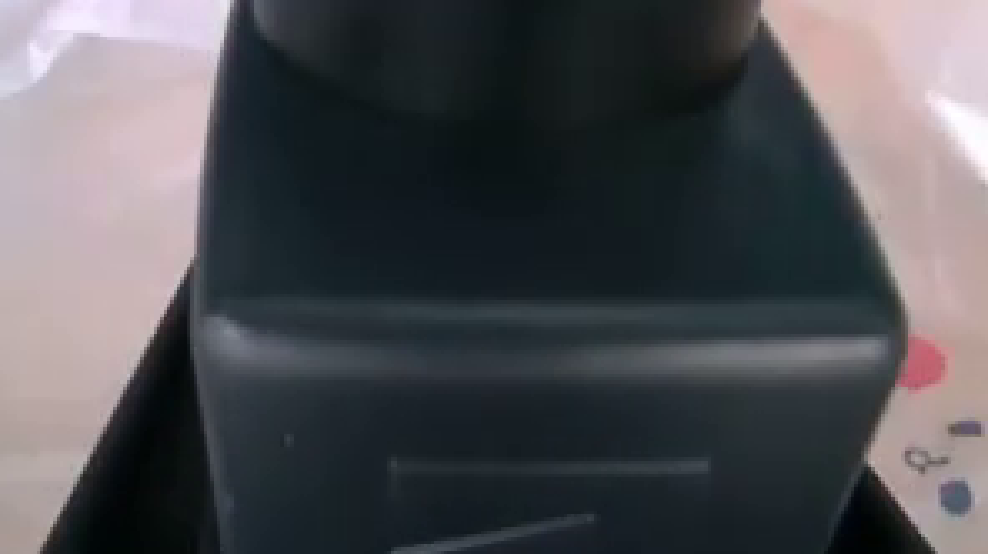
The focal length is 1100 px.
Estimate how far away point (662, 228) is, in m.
0.059
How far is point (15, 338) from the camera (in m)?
0.234
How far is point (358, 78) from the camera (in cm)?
6.6
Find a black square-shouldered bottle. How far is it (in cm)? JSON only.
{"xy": [549, 305], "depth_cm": 5.5}
